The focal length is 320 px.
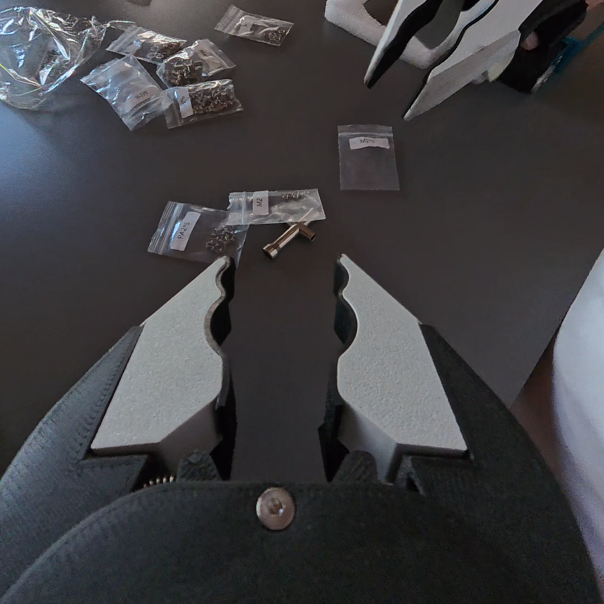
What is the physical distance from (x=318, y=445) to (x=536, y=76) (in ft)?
1.050

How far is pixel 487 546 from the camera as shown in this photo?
49 mm

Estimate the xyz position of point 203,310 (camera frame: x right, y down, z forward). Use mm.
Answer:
(-31, 2, 98)

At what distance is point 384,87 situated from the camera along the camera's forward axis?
0.867 ft

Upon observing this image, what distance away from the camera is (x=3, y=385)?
6.43 inches

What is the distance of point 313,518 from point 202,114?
0.277m

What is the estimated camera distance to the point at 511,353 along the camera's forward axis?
0.618ft

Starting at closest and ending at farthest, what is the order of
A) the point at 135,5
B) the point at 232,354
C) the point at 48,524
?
the point at 48,524 → the point at 232,354 → the point at 135,5

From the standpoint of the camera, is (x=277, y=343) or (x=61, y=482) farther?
(x=277, y=343)

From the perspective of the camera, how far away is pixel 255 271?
0.196m

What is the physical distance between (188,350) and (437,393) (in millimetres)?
62

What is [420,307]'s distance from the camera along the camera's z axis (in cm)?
19.5

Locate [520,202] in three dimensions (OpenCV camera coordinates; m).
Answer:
(0.151, -0.070, 0.227)

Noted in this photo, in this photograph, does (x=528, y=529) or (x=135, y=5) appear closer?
(x=528, y=529)

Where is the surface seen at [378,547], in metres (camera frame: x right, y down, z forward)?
(0.011, 0.035, 0.048)

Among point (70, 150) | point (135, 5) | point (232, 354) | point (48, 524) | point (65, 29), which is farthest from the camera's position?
point (135, 5)

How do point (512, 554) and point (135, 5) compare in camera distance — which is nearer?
point (512, 554)

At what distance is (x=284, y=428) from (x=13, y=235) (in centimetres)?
21.1

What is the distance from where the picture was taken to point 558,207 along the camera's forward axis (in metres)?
0.227

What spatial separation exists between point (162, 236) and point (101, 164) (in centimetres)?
8.1

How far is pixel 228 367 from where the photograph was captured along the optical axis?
0.080 metres

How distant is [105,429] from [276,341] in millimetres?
120

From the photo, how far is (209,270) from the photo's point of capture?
118 mm
